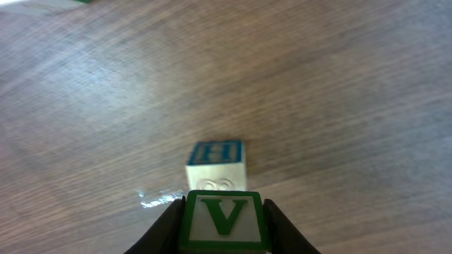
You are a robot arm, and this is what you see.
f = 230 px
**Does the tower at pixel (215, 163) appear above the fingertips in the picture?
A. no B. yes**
B

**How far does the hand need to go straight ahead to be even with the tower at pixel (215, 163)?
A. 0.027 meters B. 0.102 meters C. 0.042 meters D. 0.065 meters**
A

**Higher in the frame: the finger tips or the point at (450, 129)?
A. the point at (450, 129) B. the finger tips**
A

